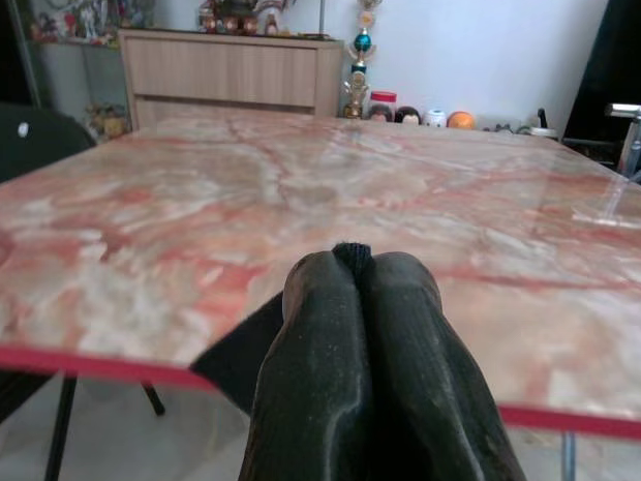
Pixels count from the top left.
* **distance between point x=116, y=24 and the table located at x=302, y=202:** 137 centimeters
* **closer to viewer point x=361, y=112 vs the table located at x=302, y=202:** The table located at x=302, y=202
* **camera proximity point x=126, y=22 vs point x=114, y=306:** Point x=114, y=306
* **point x=405, y=208 observed depth:** 51 centimeters
* **real distance point x=126, y=22 to point x=361, y=112:** 89 centimeters
* **more remote of point x=116, y=24 and point x=174, y=51:** Point x=116, y=24
